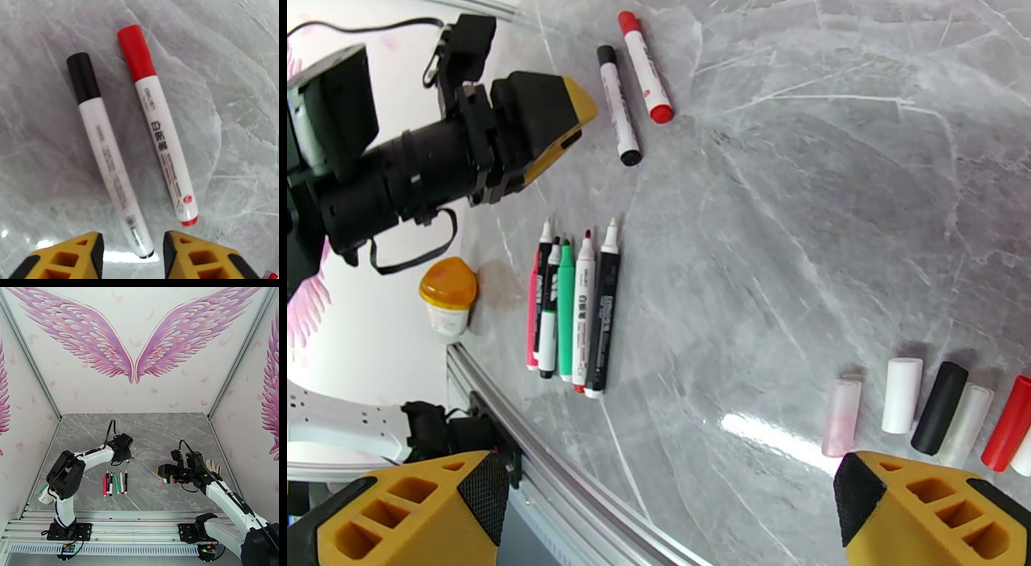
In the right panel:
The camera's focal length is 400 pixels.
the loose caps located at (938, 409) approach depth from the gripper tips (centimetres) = 3
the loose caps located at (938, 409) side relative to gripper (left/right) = right
